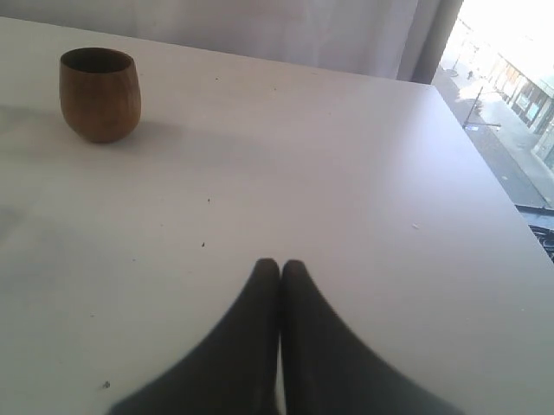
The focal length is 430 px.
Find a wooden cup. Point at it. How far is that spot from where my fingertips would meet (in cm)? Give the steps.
Where the fingertips would meet: pixel (281, 308), depth ~ 12.0 cm
Wooden cup: pixel (99, 79), depth ~ 39.1 cm
Forward = object depth - fingertip depth = 39.1 - 12.0 = 27.1 cm
Right of the fingertips ~ -16.2 cm
Down from the fingertips ~ -13.2 cm
Straight-line distance = sqrt(forward**2 + right**2 + down**2) = sqrt(27.1**2 + (-16.2)**2 + (-13.2)**2) = 34.2 cm
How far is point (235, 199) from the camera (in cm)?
39.8
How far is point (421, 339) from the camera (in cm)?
30.2
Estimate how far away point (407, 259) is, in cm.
36.6
